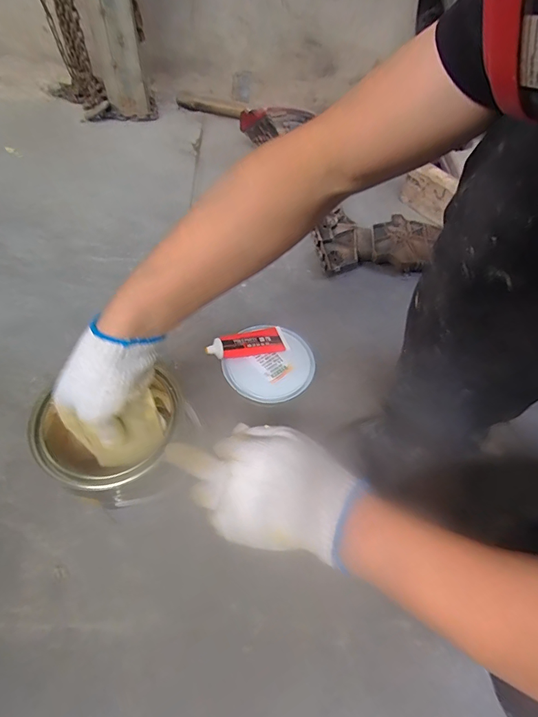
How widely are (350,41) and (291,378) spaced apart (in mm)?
974

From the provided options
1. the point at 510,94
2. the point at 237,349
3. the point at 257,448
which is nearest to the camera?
the point at 510,94

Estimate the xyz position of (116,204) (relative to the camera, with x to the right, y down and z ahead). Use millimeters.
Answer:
(-333, -337, 880)

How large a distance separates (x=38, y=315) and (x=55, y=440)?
30.4 cm

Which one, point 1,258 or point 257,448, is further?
point 1,258

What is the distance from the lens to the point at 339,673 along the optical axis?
0.451 meters

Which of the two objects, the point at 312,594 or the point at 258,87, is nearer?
the point at 312,594

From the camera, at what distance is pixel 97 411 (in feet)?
1.161

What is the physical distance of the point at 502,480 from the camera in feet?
2.111

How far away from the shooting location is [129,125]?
1038 millimetres

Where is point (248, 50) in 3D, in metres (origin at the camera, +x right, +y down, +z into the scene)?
(-0.053, -0.803, 1.052)

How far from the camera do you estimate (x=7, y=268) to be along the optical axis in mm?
762

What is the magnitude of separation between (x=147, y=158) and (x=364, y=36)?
2.151 feet

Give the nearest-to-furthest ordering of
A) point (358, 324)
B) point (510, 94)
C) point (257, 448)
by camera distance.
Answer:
point (510, 94) → point (257, 448) → point (358, 324)

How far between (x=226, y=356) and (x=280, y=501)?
0.344 meters

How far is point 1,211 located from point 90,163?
9.08 inches

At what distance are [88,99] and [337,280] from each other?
2.745 ft

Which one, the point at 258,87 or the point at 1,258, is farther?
the point at 258,87

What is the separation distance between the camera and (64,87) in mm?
1124

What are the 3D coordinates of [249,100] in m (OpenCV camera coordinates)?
(-0.053, -0.697, 1.088)

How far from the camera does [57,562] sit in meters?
0.479

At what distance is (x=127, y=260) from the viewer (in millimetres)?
756

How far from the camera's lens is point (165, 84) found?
3.606ft
